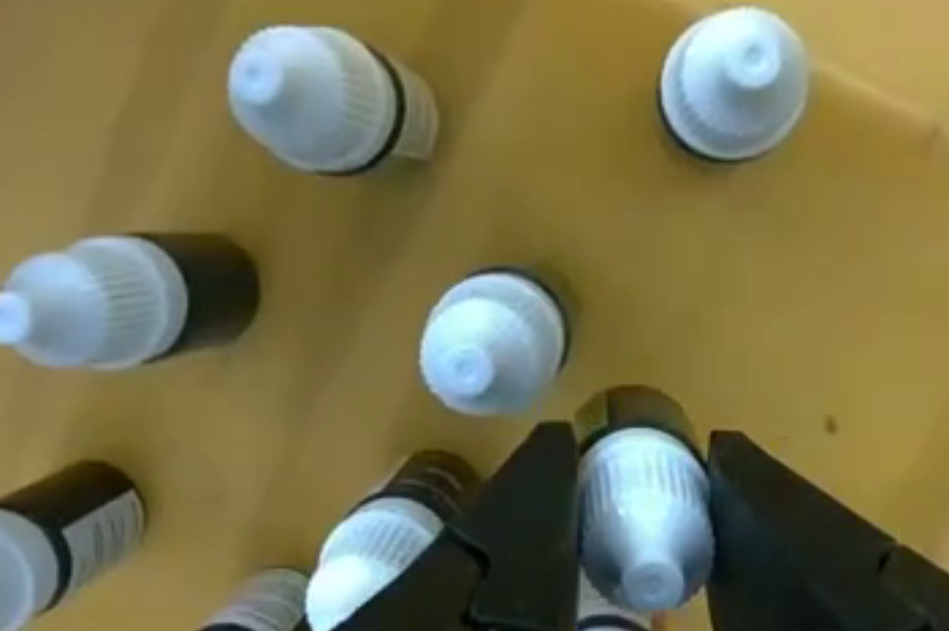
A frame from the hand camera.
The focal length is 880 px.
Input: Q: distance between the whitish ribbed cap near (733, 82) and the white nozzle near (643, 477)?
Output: 4 centimeters
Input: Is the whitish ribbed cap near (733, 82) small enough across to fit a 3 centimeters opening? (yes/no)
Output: yes
